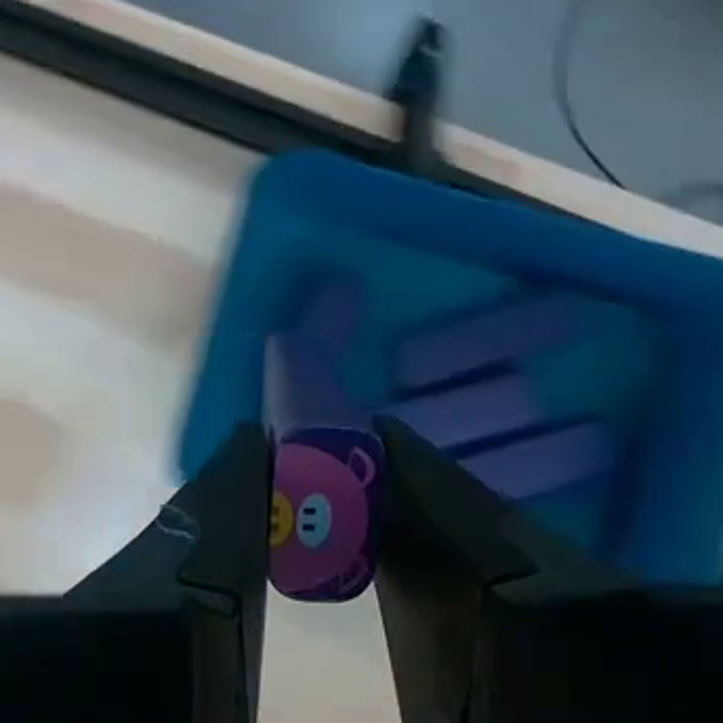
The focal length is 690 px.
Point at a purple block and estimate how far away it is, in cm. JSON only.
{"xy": [524, 469], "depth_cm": 28.1}
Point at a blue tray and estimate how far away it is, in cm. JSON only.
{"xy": [444, 249], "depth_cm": 28.9}
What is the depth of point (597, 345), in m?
0.30
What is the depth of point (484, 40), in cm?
118.4
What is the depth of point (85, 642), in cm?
3.4
